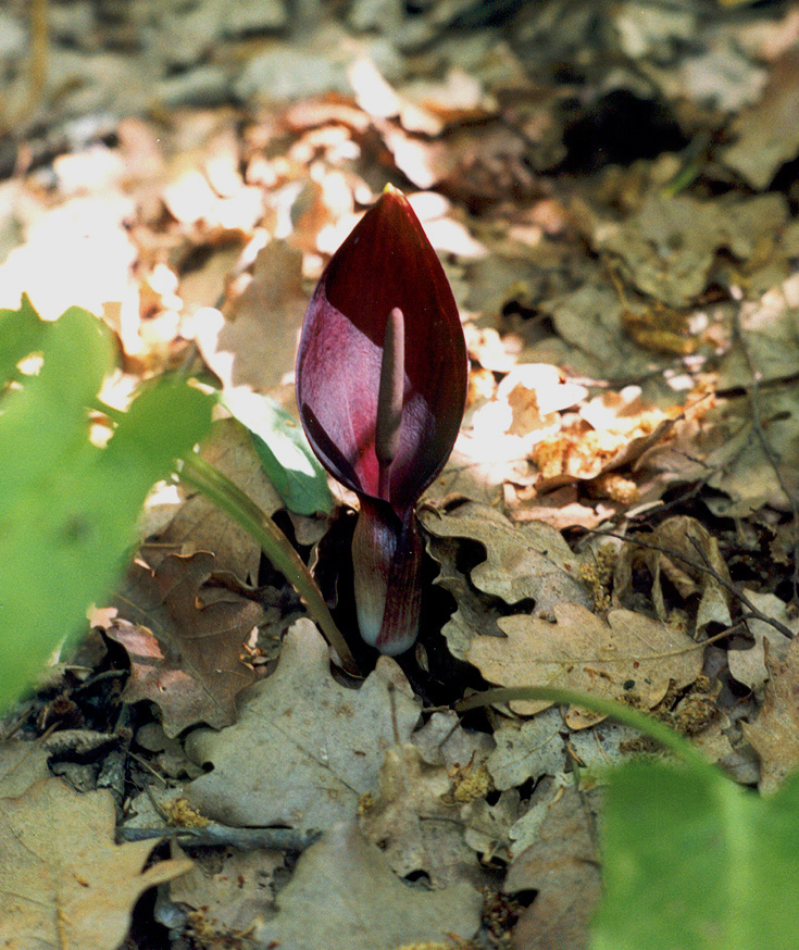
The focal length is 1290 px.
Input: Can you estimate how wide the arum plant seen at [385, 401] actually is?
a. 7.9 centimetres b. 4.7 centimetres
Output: b
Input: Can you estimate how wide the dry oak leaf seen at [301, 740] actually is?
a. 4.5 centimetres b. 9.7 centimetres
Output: a
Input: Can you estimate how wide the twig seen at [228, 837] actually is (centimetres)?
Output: 0.5 centimetres
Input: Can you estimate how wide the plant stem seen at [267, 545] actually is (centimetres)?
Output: 0.6 centimetres
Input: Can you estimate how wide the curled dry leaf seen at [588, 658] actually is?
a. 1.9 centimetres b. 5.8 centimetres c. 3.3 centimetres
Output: c
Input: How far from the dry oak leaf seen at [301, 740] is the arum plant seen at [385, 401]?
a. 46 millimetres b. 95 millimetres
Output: b
